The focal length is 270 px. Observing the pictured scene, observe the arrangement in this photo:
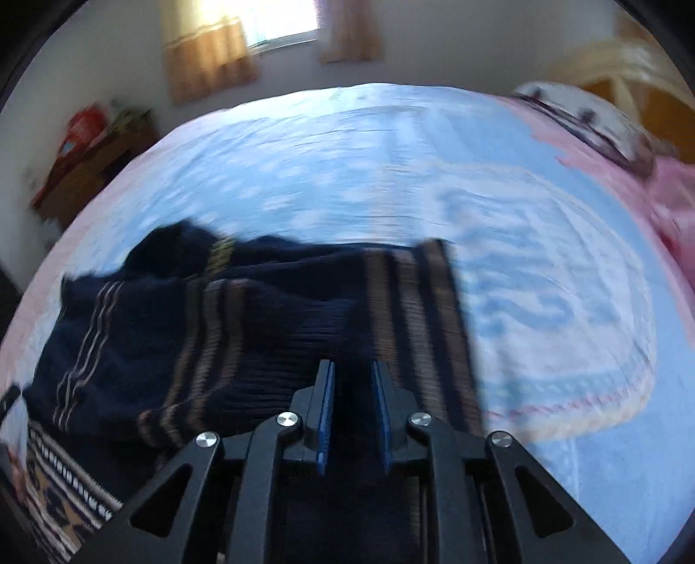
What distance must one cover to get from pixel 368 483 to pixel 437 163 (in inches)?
12.95

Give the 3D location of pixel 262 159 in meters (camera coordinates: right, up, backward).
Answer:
(-0.132, 0.209, -0.348)

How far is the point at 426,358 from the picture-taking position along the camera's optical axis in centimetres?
12.8

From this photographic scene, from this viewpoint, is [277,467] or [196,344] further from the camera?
[196,344]

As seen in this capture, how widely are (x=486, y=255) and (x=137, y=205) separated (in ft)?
1.741

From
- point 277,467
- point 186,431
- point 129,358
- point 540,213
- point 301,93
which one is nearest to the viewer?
point 277,467

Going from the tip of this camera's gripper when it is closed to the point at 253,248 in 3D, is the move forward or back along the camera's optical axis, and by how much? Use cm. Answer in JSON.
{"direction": "forward", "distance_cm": 3.8}

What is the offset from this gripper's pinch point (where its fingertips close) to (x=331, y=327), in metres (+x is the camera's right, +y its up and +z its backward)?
(-0.011, 0.022, -0.004)

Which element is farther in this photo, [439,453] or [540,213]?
[540,213]

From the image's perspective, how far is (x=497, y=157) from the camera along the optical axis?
0.298 metres

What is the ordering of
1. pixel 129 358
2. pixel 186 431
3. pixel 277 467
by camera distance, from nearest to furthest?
pixel 277 467
pixel 186 431
pixel 129 358

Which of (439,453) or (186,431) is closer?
(439,453)

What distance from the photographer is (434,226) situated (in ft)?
0.710

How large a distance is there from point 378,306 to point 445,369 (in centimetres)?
4.8

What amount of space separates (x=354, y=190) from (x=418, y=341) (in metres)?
0.187

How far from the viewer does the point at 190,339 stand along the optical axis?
0.149 m

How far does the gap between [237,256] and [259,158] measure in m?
0.273

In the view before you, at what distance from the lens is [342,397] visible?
115mm

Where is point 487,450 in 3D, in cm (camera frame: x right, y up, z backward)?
(4.0, -4.5, -6.2)

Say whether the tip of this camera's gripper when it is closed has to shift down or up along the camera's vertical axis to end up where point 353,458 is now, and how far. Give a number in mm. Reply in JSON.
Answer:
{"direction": "down", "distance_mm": 33}

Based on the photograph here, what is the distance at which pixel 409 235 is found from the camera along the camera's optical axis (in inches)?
8.35

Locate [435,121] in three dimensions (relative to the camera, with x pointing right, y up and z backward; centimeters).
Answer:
(15.7, 32.6, -39.5)

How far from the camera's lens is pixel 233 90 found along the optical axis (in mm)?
1338

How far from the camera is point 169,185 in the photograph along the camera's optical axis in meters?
0.363

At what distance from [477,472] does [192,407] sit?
132mm

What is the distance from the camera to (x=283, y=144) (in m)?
0.378

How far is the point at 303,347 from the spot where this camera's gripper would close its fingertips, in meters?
0.027
